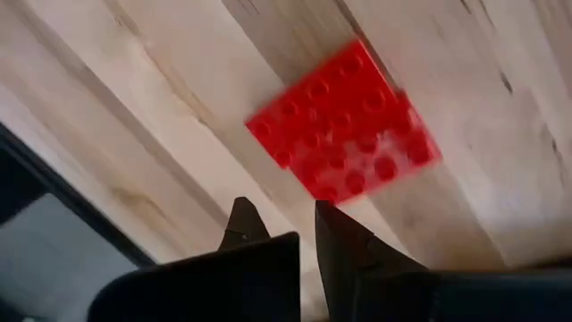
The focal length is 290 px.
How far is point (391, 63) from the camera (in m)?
0.130
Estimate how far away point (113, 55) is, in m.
0.158
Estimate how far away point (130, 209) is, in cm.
21.7
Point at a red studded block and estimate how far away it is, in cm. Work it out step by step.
Location: (340, 131)
Endpoints: (303, 79), (380, 184)
Size in the image = √((380 - 303)² + (184 - 79)²) = 130 px
Real size ≈ 6.0 cm
Depth = focal length · real size / size in the image = 290 · 6.0 / 130 = 13.4 cm
